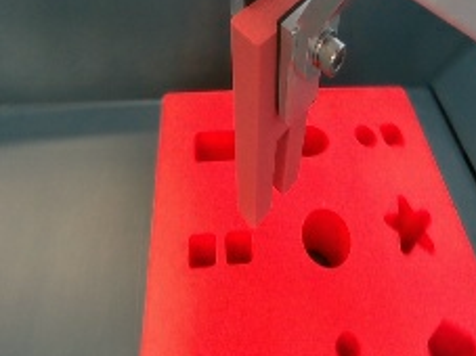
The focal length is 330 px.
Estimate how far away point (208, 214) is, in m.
0.234
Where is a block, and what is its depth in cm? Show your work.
Pixel: (361, 290)
Edge pixels: (149, 252), (472, 252)
Size in the image = 472 - 149 = 323 px
Real size ≈ 22.8 cm
Distance = focal length · real size / size in the image = 330 · 22.8 / 323 = 23.3 cm
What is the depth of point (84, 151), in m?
0.312
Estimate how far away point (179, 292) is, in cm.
20.5
